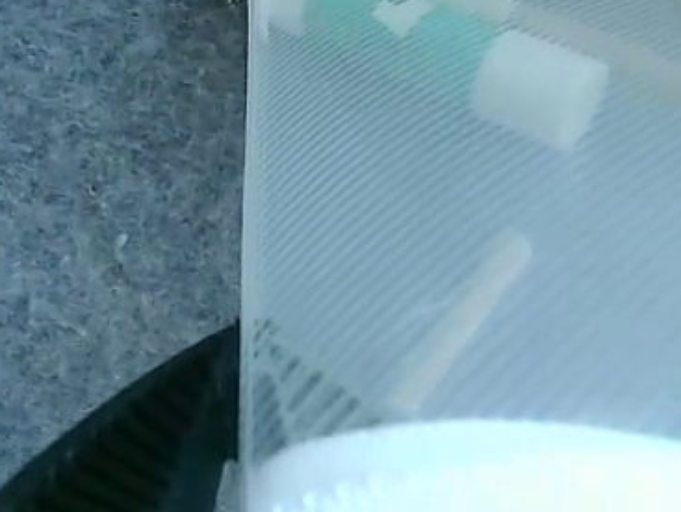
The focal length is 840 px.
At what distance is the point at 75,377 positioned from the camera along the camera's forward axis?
0.856 feet

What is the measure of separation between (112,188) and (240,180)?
40 millimetres

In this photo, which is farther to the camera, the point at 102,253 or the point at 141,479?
the point at 102,253

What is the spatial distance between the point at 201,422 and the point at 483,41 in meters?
0.178

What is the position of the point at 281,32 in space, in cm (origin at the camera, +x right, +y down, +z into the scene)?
(-1.8, -6.8, 25.1)

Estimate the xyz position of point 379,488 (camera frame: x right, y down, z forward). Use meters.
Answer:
(0.004, 0.025, 0.092)

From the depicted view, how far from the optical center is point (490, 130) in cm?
25.3

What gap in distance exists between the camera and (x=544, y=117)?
255 mm

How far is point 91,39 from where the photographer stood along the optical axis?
248 mm

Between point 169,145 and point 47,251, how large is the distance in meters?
0.050

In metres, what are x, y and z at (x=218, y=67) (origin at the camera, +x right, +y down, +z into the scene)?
(-0.038, -0.058, 0.256)

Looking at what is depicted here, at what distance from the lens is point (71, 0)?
245mm

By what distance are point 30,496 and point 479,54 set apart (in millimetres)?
200

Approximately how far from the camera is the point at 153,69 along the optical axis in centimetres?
25.2

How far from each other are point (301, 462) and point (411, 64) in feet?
0.577

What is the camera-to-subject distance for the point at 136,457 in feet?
0.337

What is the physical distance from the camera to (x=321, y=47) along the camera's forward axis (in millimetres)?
250

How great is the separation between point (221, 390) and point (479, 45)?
0.554 ft

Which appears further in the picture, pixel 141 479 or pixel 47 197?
pixel 47 197

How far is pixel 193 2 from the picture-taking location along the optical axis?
252 mm
